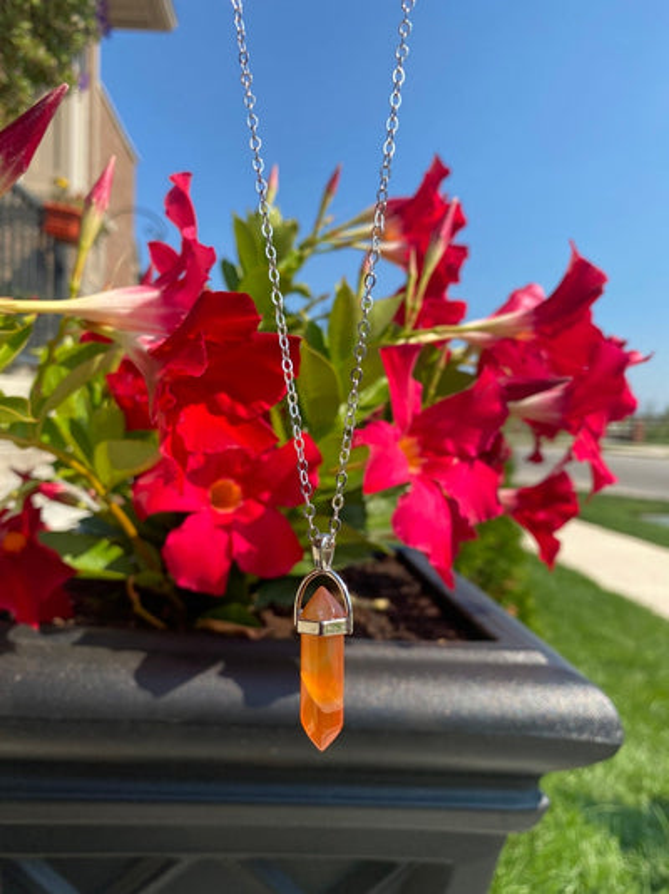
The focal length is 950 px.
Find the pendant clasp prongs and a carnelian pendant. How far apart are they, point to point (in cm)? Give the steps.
Pendant clasp prongs: pixel (331, 586), depth ≈ 19.9 cm
Carnelian pendant: pixel (321, 672), depth ≈ 17.8 cm
Difference in the image plane ≈ 1.3 cm
Depth difference = 19.9 − 17.8 = 2.1 cm
Distance = √(difference in the image plane² + depth difference²) = √(1.3² + 2.1²) = 2.5 cm
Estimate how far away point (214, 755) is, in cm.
19.6
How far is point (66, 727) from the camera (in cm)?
19.2
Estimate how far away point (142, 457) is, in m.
0.20
